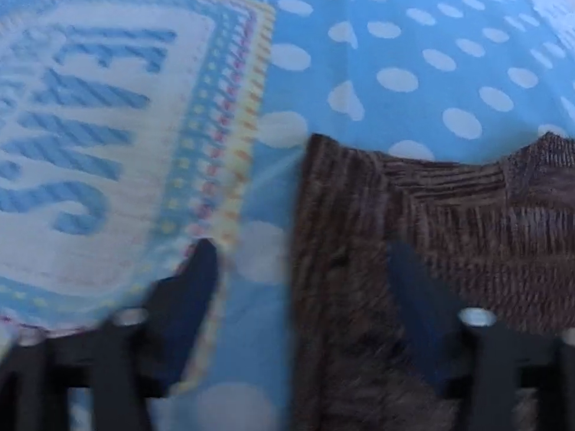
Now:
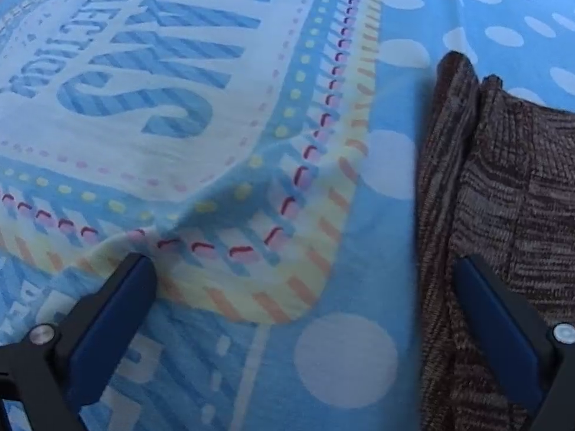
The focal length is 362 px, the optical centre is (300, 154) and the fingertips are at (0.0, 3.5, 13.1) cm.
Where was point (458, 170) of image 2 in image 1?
[329, 248]
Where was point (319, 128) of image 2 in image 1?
[199, 221]
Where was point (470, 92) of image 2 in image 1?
[334, 170]
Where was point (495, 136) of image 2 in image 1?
[370, 207]
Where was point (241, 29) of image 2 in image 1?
[132, 110]
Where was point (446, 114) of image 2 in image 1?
[310, 200]
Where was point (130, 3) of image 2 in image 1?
[34, 76]
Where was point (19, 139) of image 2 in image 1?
out of view
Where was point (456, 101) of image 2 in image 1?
[319, 185]
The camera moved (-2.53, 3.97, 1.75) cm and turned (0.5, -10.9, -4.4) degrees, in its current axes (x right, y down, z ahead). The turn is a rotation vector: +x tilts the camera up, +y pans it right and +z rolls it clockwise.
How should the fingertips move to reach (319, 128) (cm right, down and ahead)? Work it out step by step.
Same point in image 1: (199, 221)
Lens distortion: small
With the camera's turn undone = (199, 221) rotated by (-0.5, 10.9, 4.4) degrees = (265, 217)
Parallax in y = 217 - 128 = 89 px
Pixels from centre = 217 - 154 = 63 px
Depth = (focal length * move down - pixels from centre * move ahead) / parallax = (362 * 3.97 - 63 * 1.75) / 89 = (1437.14 - 110.25) / 89 = 1326.89 / 89 = 14.9 cm
Right of the camera = (x - centre x) * depth / focal length = (319 - 300) * 14.9 / 362 = 0.8 cm
Down from the camera = (y - centre y) * depth / focal length = (128 - 154) * 14.9 / 362 = -1.1 cm
Offset = (right, down, depth) - fingertips = (0.8, -1.1, 14.9) - (0.0, 3.5, 13.1) = (0.8, -4.6, 1.8) cm
Between the fingers? no
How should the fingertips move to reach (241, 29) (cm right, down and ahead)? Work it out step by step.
Same point in image 1: (132, 110)
Lens distortion: large, but it has little effect on this depth
With the camera's turn undone = (132, 110) rotated by (-0.5, 10.9, 4.4) degrees = (213, 107)
Parallax in y = 107 - 29 = 78 px
Pixels from centre = 107 - 154 = -47 px
Depth = (focal length * move down - pixels from centre * move ahead) / parallax = (362 * 3.97 - (-47) * 1.75) / 78 = (1437.14 - (-82.25)) / 78 = 1519.39 / 78 = 19.5 cm
Right of the camera ~ -3.3 cm
Down from the camera ~ -7.1 cm
Offset = (right, down, depth) - fingertips = (-3.3, -7.1, 19.5) - (0.0, 3.5, 13.1) = (-3.3, -10.6, 6.4) cm
Between the fingers? no
